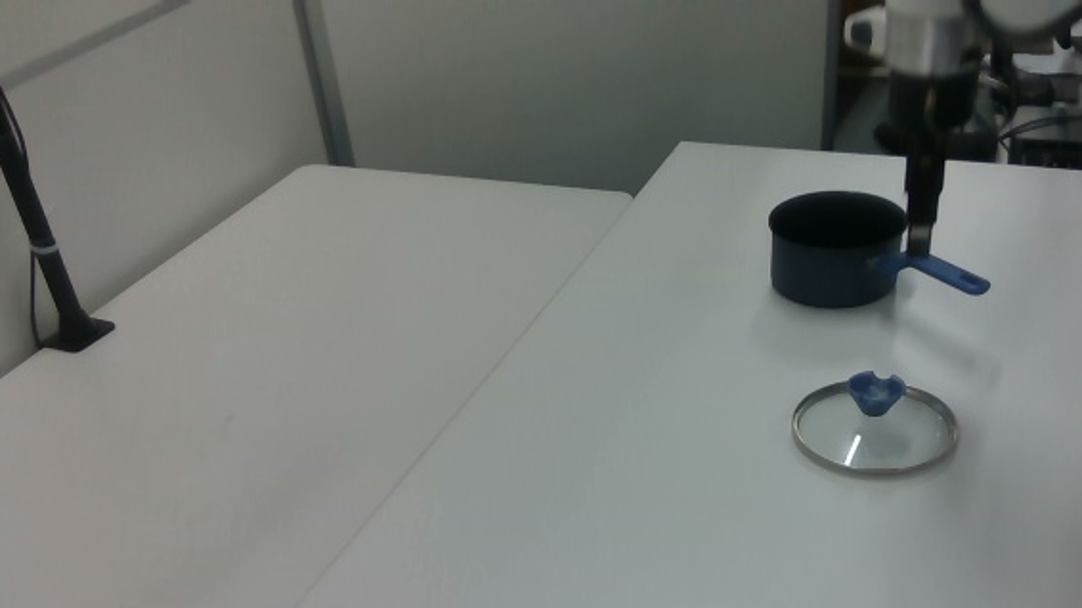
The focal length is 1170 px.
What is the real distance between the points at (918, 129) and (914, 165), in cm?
3.6
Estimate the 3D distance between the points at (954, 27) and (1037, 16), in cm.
12.7
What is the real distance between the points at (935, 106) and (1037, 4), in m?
0.177
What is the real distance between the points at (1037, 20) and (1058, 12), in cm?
1.5
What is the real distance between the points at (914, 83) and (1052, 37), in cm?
16.5
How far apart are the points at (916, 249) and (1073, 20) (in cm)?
27.1
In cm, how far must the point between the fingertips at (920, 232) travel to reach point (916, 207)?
4.4
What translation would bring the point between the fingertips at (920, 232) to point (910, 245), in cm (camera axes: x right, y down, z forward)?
-2.0, 2.1, -4.3
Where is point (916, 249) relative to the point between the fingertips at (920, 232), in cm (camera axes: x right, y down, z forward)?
-1.6, 2.5, -4.7
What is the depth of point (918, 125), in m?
1.031
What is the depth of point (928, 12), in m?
0.965
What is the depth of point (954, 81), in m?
1.014
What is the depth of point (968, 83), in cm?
101.4
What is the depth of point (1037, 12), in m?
0.847
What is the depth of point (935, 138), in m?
1.034
